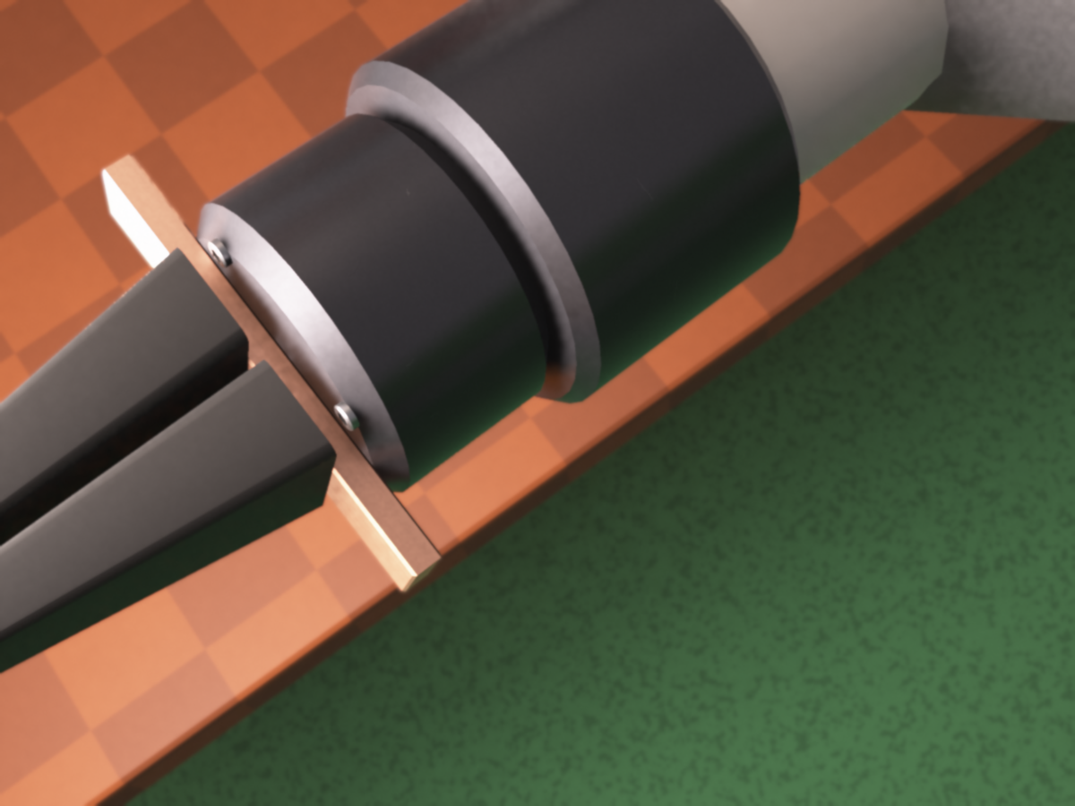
Query: the depth at the spot at pixel [773, 233]? In mm, please.
Result: It's about 262 mm away.
Query: the depth at the spot at pixel [630, 325]? In mm, please.
Result: It's about 247 mm away.
Query: the depth at the spot at pixel [341, 295]? In mm, please.
Result: It's about 225 mm away.
Query: the depth at the spot at pixel [430, 382]? In mm, please.
Result: It's about 232 mm away.
Query: the depth at the spot at pixel [148, 318]? In mm, please.
Result: It's about 228 mm away.
Query: the depth at the spot at pixel [589, 178]? In mm, please.
Result: It's about 233 mm away.
Query: Can you measure the spot at pixel [803, 227] to the spot at pixel [341, 295]? In mm, please.
Result: Best guess: 432 mm.
Query: Estimate the distance from the camera to the spot at pixel [803, 227]. In mm, please.
Result: The depth is 627 mm.
